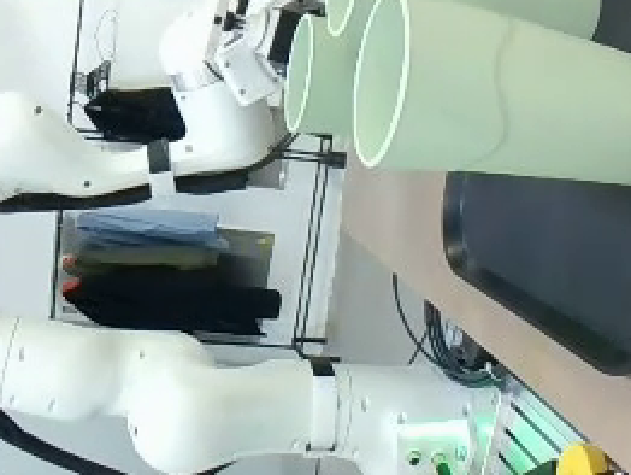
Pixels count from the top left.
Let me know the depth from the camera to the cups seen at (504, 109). 389 millimetres
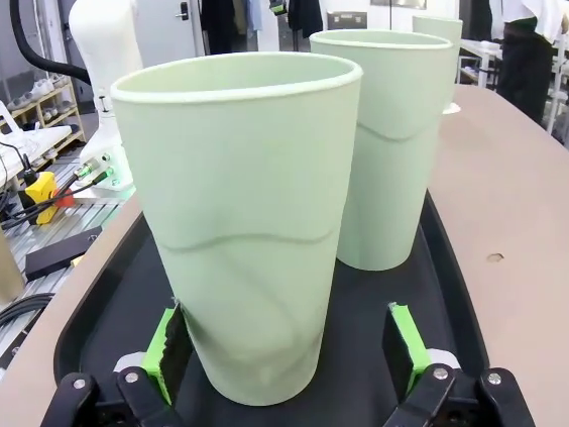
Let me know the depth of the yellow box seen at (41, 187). 584 millimetres
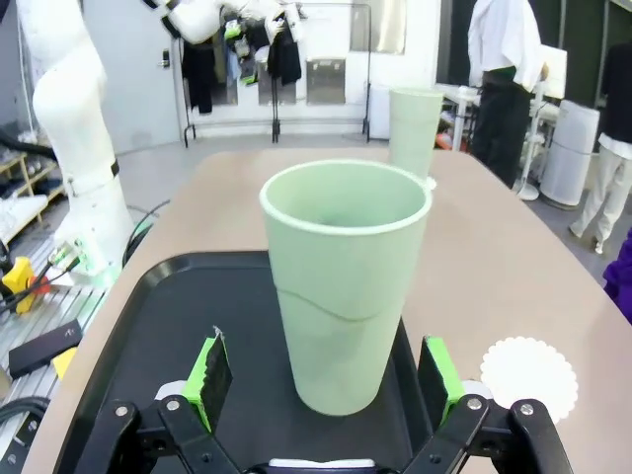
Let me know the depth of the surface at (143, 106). 3388 millimetres
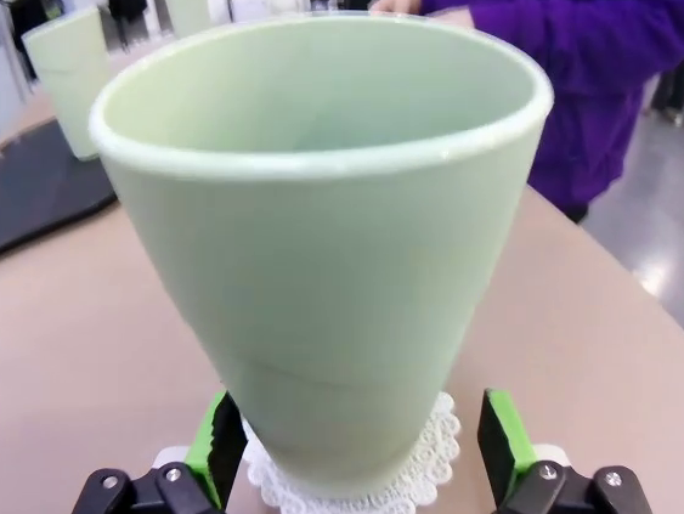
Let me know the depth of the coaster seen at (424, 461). 169 millimetres
